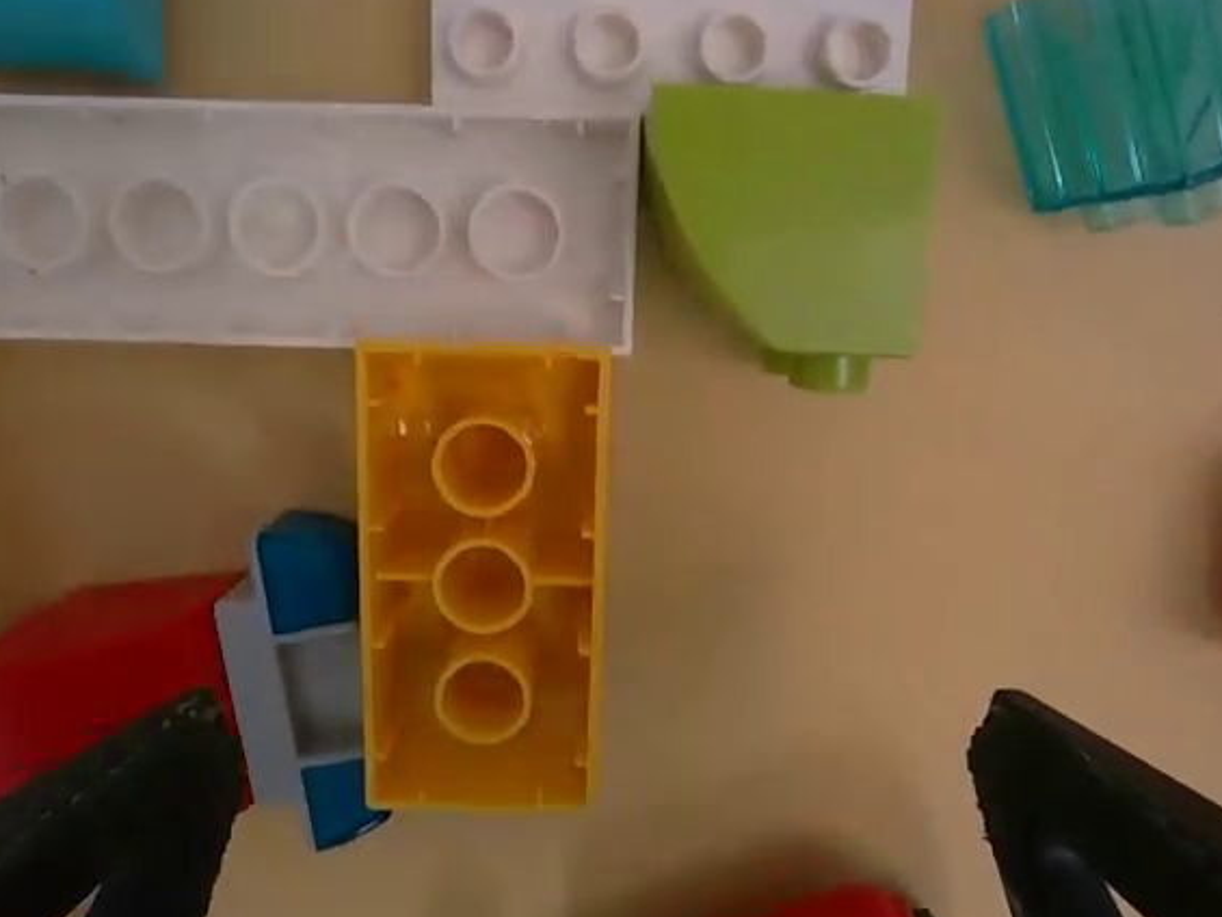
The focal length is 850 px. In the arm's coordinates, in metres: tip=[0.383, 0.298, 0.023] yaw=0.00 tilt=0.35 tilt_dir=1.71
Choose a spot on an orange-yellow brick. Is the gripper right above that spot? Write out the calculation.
Orange-yellow brick: at (485, 582)
Going straight down, the gripper lands at: (607, 667)
Error right in the picture ≈ -0.017 m
Error up in the picture ≈ 0.011 m
Picture right, in the arm's axes = (cos(yaw), sin(yaw)) = (cos(0.00), sin(0.00)) = (1.000, 0.000)
Picture up, in the arm's axes = (-sin(yaw), cos(yaw)) = (0.000, 1.000)
Move = error right × picture right + error up × picture up = -0.017 × (1.000, 0.000) + 0.011 × (0.000, 1.000) = (-0.017, 0.011) m
New position = tip + move = (0.383, 0.298) + (-0.017, 0.011) = (0.366, 0.309) m
Distance to move = √((-0.017)² + 0.011²) = 0.02025 m
Lined up (within 0.02 m)? 0.02025 ≥ 0.02, so no
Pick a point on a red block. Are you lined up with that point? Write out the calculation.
Red block: at (91, 690)
Going straight down, the gripper lands at: (607, 667)
Error right in the picture ≈ -0.069 m
Error up in the picture ≈ -0.002 m
Picture right, in the arm's axes = (cos(yaw), sin(yaw)) = (cos(0.00), sin(0.00)) = (1.000, 0.000)
Picture up, in the arm's axes = (-sin(yaw), cos(yaw)) = (0.000, 1.000)
Move = error right × picture right + error up × picture up = -0.069 × (1.000, 0.000) + (-0.002) × (0.000, 1.000) = (-0.069, -0.002) m
New position = tip + move = (0.383, 0.298) + (-0.069, -0.002) = (0.314, 0.296) m
Distance to move = √((-0.069)² + (-0.002)²) = 0.069 m
Lined up (within 0.02 m)? 0.069 ≥ 0.02, so no
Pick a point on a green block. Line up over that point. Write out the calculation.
Green block: at (814, 219)
Going straight down, the gripper lands at: (607, 667)
Error right in the picture ≈ 0.024 m
Error up in the picture ≈ 0.058 m
Picture right, in the arm's axes = (cos(yaw), sin(yaw)) = (cos(0.00), sin(0.00)) = (1.000, 0.000)
Picture up, in the arm's axes = (-sin(yaw), cos(yaw)) = (0.000, 1.000)
Move = error right × picture right + error up × picture up = 0.024 × (1.000, 0.000) + 0.058 × (0.000, 1.000) = (0.024, 0.058) m
New position = tip + move = (0.383, 0.298) + (0.024, 0.058) = (0.407, 0.356) m
Distance to move = √(0.024² + 0.058²) = 0.063 m
Lined up already (within 0.02 m)? 0.063 ≥ 0.02, so no
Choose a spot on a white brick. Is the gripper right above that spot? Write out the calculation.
White brick: at (277, 223)
Going straight down, the gripper lands at: (607, 667)
Error right in the picture ≈ -0.046 m
Error up in the picture ≈ 0.061 m
Picture right, in the arm's axes = (cos(yaw), sin(yaw)) = (cos(0.00), sin(0.00)) = (1.000, 0.000)
Picture up, in the arm's axes = (-sin(yaw), cos(yaw)) = (0.000, 1.000)
Move = error right × picture right + error up × picture up = -0.046 × (1.000, 0.000) + 0.061 × (0.000, 1.000) = (-0.046, 0.061) m
New position = tip + move = (0.383, 0.298) + (-0.046, 0.061) = (0.337, 0.359) m
Distance to move = √((-0.046)² + 0.061²) = 0.076 m
Lined up (within 0.02 m)? 0.076 ≥ 0.02, so no
